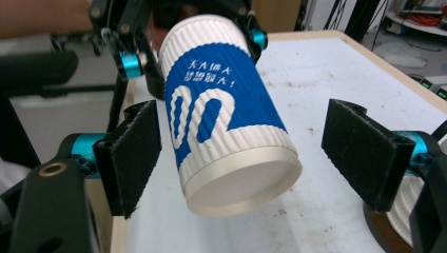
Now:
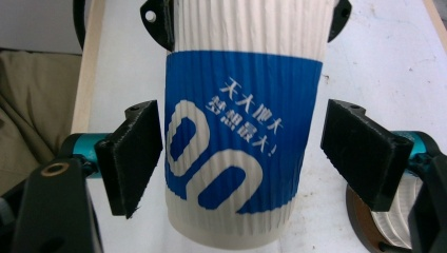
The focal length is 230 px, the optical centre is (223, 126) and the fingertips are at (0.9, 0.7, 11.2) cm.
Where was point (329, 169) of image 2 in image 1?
[340, 201]
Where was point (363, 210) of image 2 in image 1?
[386, 226]
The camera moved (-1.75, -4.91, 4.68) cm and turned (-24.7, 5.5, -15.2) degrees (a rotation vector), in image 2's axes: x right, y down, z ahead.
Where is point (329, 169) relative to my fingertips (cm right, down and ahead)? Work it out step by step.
In image 1: (340, 201)
Lens distortion: small
Without the rotation = (340, 201) rotated by (24.7, -5.5, 15.2) degrees = (298, 122)
Shift in y = 122 - 169 = -47 px
Pixels from centre = 122 - 126 = -4 px
Depth = (focal length * move down - pixels from centre * move ahead) / shift = (230 * (-4.91) - (-4) * 4.68) / (-47) = (-1129.3 - (-18.72)) / (-47) = -1110.58 / (-47) = 23.6 cm
Right of the camera = (x - centre x) * depth / focal length = (329 - 223) * 23.6 / 230 = 10.9 cm
Down from the camera = (y - centre y) * depth / focal length = (169 - 126) * 23.6 / 230 = 4.4 cm
Offset = (right, down, depth) - fingertips = (10.9, 4.4, 23.6) - (0.9, 0.7, 11.2) = (10.0, 3.7, 12.4) cm
Would the fingertips close on that exact spot? no
